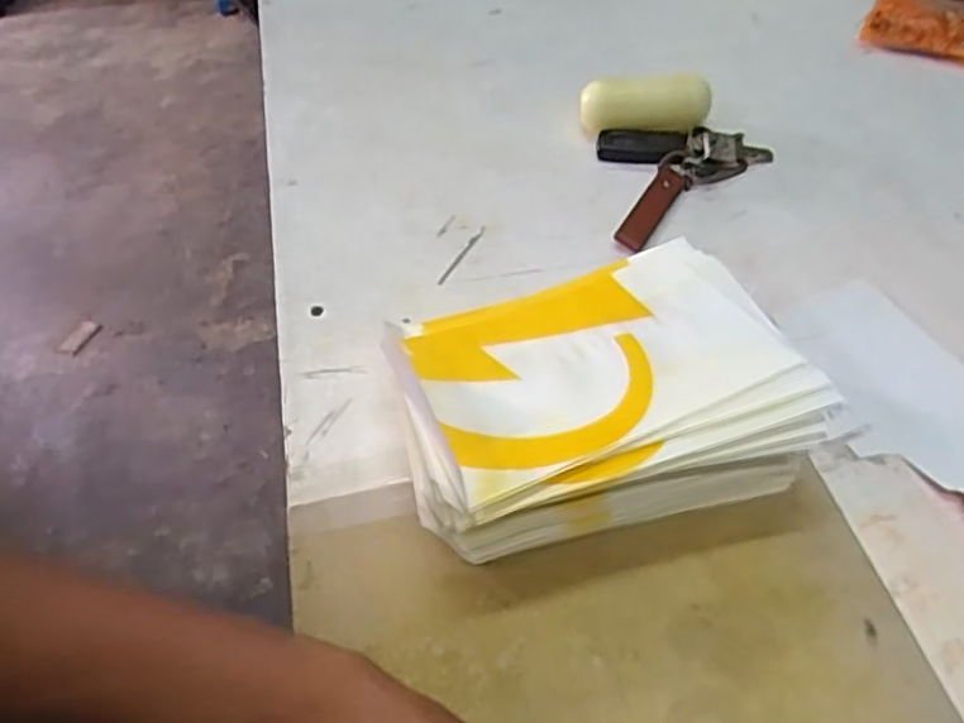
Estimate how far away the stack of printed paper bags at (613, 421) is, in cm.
40.3
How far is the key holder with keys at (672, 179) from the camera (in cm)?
56.7
